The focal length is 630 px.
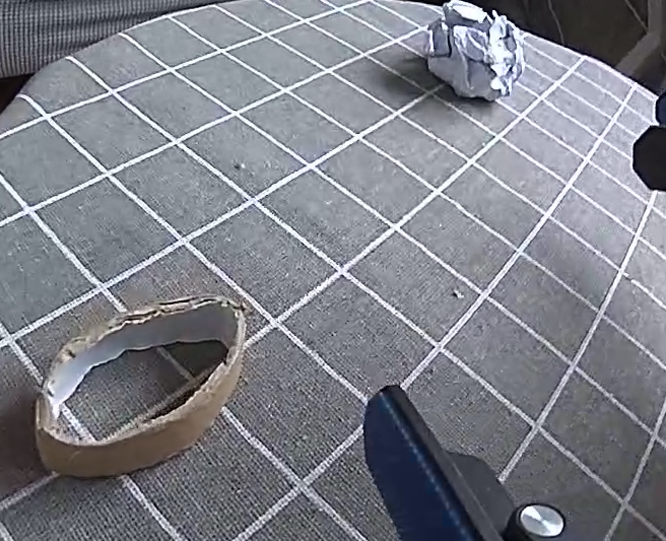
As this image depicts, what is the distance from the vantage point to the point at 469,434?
6.93 inches

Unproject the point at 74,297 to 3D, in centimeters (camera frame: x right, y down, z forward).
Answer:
(-7.4, 0.9, 17.0)

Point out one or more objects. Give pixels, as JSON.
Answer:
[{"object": "squashed tape ring", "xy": [141, 400]}]

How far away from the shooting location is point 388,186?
0.791 ft

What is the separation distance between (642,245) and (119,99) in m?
0.239

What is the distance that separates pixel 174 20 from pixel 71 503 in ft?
0.795

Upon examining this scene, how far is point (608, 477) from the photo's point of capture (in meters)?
0.177

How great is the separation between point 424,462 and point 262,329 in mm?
92

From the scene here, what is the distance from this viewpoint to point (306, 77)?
0.920ft

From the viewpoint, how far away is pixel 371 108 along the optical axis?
27.6cm

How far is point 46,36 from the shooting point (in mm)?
857

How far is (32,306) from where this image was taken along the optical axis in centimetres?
16.3

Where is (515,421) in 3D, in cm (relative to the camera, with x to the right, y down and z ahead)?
(5.8, 4.6, 18.3)

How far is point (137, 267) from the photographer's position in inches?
7.21

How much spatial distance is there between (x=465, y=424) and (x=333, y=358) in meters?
0.044

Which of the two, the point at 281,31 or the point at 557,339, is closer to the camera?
the point at 557,339

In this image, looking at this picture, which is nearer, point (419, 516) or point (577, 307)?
point (419, 516)

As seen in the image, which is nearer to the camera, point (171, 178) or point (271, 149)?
point (171, 178)
